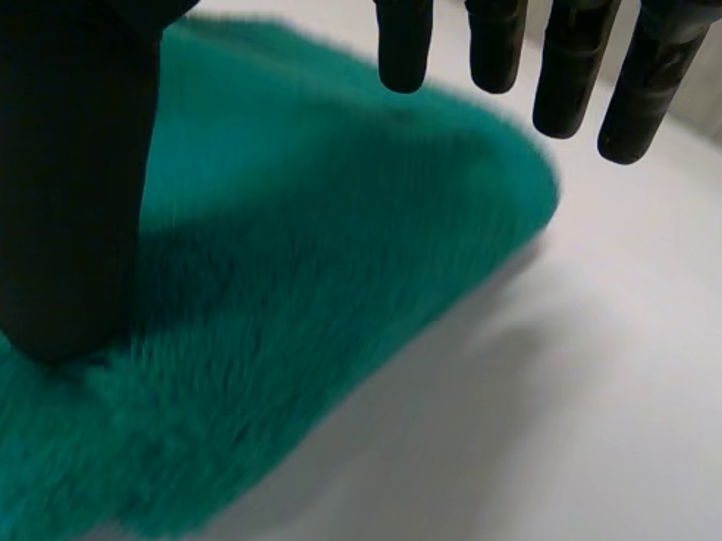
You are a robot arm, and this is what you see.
Q: Estimate how far from the lens point (650, 326) is.
A: 34.1cm
Q: Estimate how far from the lens point (407, 386) is.
A: 27.3cm
Q: Estimate how far from the lens point (688, 405) is.
A: 30.1cm
Q: Estimate how far from the lens point (715, 431) is.
A: 29.1cm
Q: Estimate how far from the lens point (675, 194) is.
A: 47.0cm
Q: Estimate how far from the lens point (668, 251) is.
A: 40.5cm
